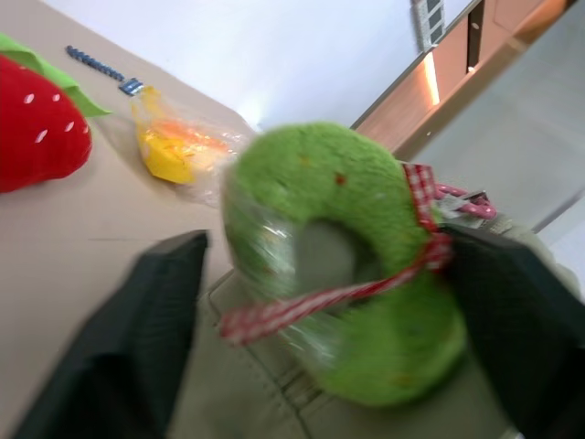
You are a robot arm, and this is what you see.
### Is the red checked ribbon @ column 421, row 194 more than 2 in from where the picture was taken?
Yes

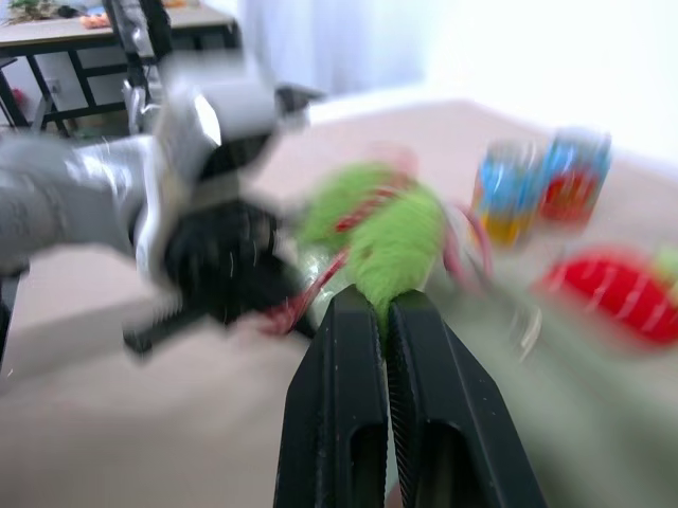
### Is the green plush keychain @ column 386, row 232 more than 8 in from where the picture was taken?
No

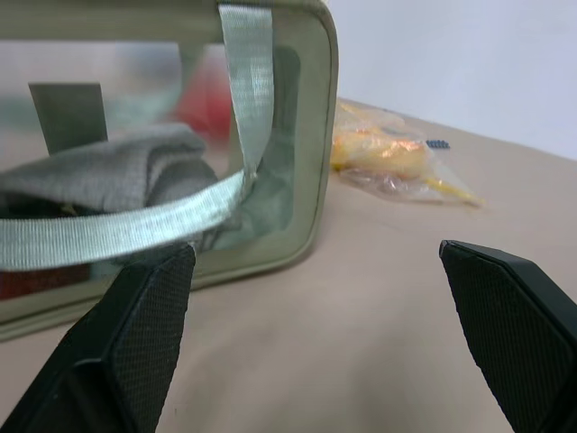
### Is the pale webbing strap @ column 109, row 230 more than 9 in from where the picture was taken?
No

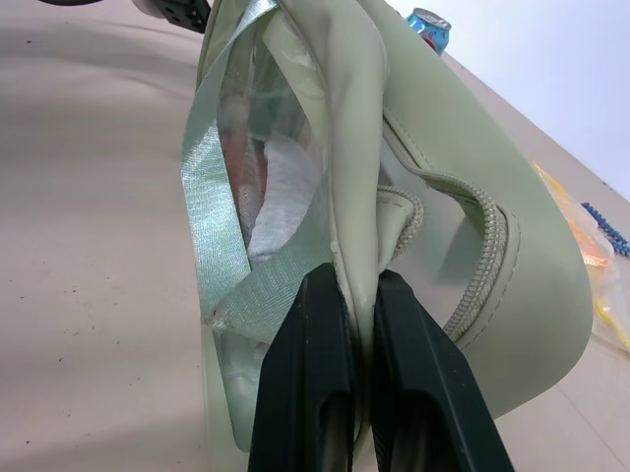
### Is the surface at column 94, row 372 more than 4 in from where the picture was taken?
Yes

